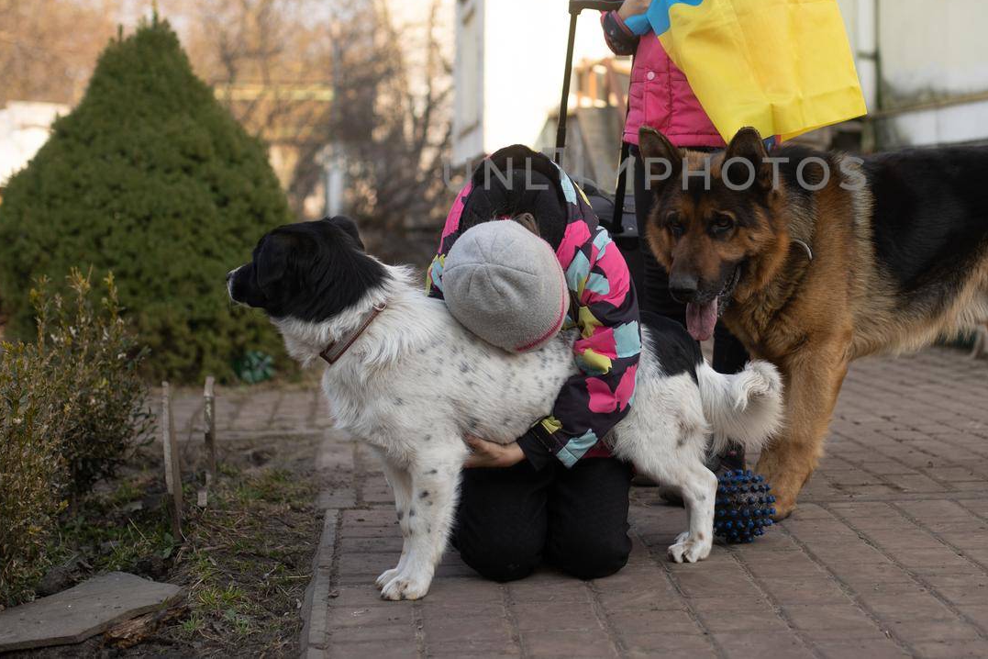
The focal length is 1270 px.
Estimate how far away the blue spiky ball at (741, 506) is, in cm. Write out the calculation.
Edges: (743, 468), (743, 543)
Real size ≈ 23.2 cm
Apparent size = 543 - 468 = 75 px
Depth = focal length × real size / apparent size = 1270 × 23.2 / 75 = 392.9 cm
